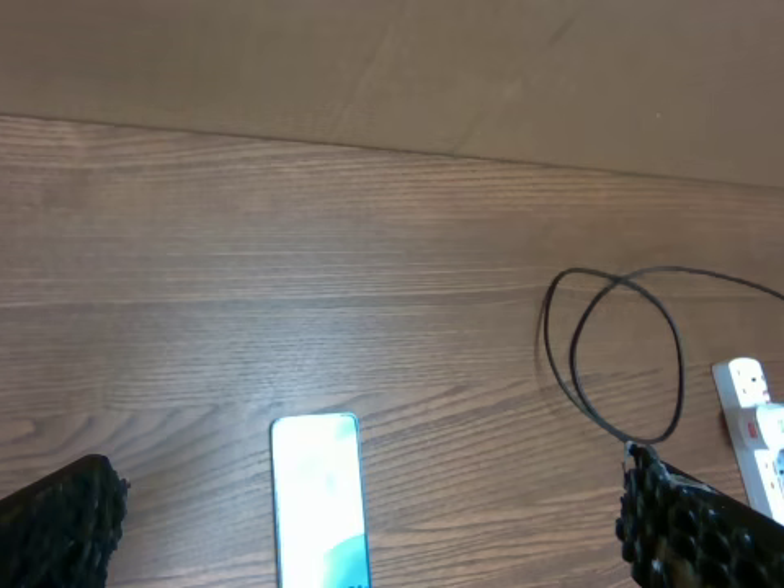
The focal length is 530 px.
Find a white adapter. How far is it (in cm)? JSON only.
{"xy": [761, 422], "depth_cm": 59.6}
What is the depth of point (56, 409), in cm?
40.3
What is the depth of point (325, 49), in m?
0.42
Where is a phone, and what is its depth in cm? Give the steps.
Position in the image: (316, 440)
Edge pixels: (274, 504), (362, 499)
Span in pixels = sqrt((362 - 274)^2 + (504 - 499)^2) = 88 px
Actual span ≈ 7.5 cm
Depth = focal length * actual span / span in pixels = 530 * 7.5 / 88 = 45.2 cm
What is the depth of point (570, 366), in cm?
58.5
